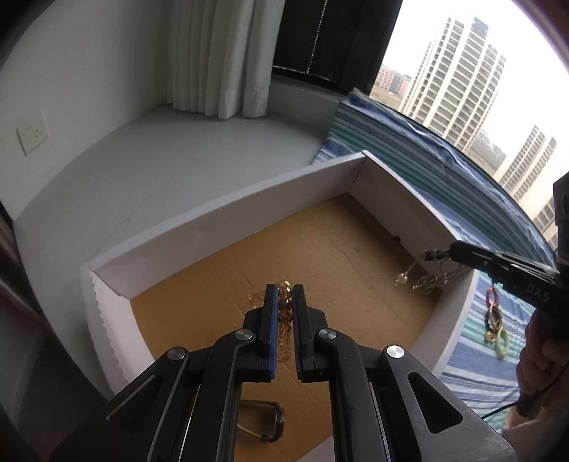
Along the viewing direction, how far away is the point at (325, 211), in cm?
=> 39.5 centimetres
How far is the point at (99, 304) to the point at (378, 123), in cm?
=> 67.4 centimetres
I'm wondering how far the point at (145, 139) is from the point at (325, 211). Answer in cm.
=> 49.9 centimetres
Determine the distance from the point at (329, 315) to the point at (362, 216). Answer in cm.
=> 21.4 centimetres
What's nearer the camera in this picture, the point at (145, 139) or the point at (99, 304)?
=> the point at (99, 304)
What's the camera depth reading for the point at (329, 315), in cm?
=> 28.0 centimetres
